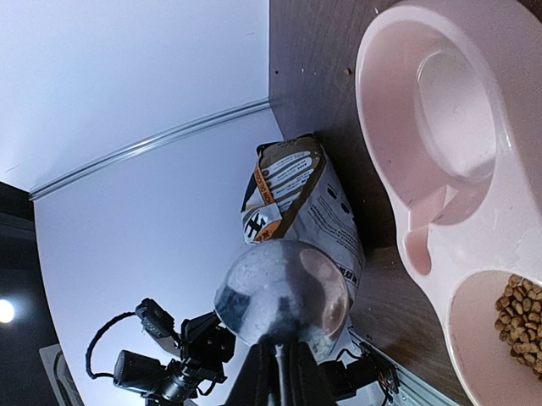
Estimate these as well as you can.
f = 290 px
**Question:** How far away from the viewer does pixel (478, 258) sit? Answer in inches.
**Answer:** 4.8 in

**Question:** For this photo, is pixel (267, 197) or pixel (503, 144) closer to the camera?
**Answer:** Pixel (503, 144)

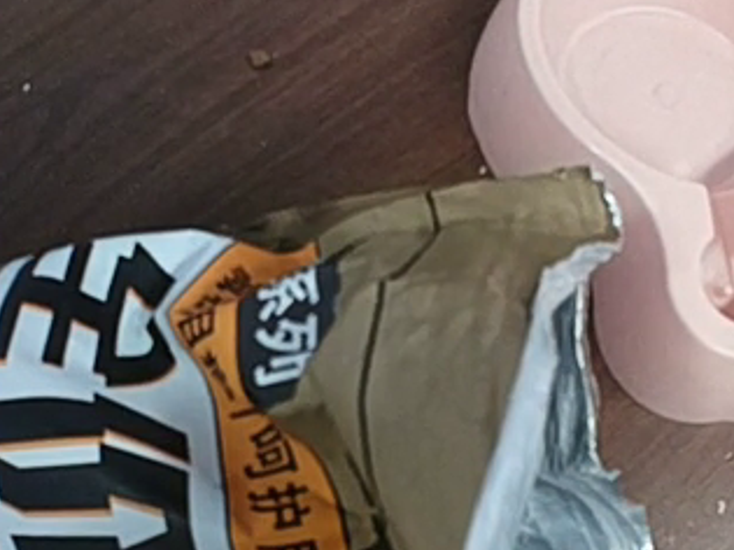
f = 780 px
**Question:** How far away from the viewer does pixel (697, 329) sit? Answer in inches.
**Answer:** 9.3 in

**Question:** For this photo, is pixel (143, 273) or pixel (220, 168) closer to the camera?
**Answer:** Pixel (143, 273)

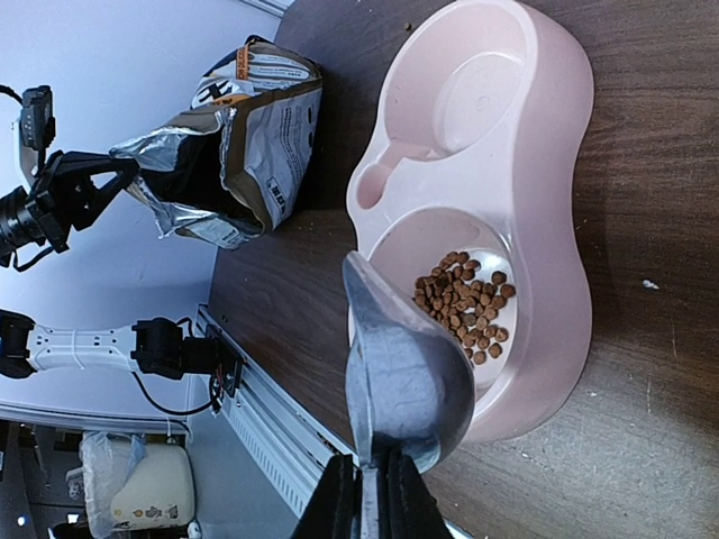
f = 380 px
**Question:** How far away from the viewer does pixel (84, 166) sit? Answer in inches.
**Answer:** 10.7 in

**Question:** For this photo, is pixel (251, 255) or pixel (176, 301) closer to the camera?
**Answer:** Pixel (251, 255)

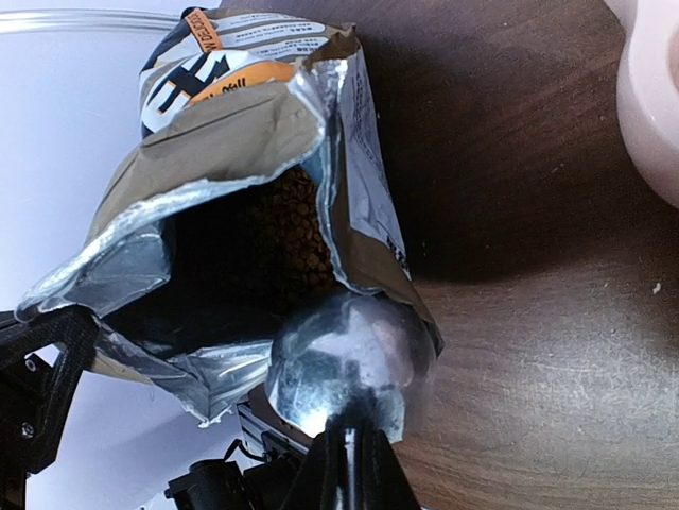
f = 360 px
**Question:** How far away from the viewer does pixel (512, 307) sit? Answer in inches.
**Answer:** 6.5 in

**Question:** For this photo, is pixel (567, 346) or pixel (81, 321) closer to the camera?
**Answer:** Pixel (81, 321)

